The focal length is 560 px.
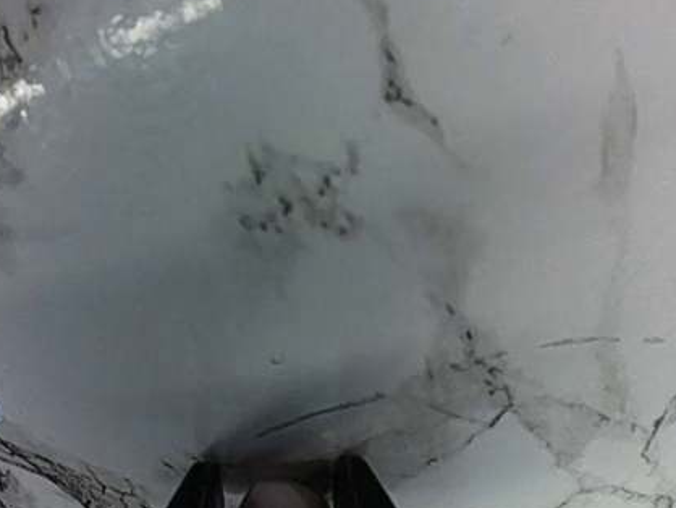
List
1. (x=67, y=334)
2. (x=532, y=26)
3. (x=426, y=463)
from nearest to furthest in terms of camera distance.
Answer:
(x=532, y=26) → (x=67, y=334) → (x=426, y=463)

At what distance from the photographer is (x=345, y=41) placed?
0.184 ft

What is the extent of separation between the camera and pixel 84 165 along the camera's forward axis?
6.2 cm

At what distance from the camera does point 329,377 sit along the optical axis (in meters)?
0.083

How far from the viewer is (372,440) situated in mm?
92

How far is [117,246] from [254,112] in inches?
1.02

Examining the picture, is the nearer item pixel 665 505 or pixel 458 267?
pixel 458 267

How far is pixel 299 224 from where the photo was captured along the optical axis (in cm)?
6.8

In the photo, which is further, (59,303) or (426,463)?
(426,463)

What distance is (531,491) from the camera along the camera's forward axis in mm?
105

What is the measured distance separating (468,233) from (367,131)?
1.9 cm

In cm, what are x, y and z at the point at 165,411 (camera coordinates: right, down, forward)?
(-2.8, 2.6, 8.6)

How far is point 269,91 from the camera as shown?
5.9 cm

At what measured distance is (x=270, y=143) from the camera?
2.44 inches

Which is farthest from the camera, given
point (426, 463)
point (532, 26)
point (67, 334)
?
point (426, 463)

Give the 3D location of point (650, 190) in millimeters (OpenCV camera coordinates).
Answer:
(43, -8, 68)

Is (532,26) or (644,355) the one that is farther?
(644,355)

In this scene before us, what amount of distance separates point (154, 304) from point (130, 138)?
0.96 inches

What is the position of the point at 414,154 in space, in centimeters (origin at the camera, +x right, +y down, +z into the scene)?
(0.9, -1.1, 6.4)

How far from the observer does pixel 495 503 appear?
0.107 metres

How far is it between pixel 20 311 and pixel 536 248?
74 millimetres

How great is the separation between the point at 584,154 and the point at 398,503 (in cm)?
7.5
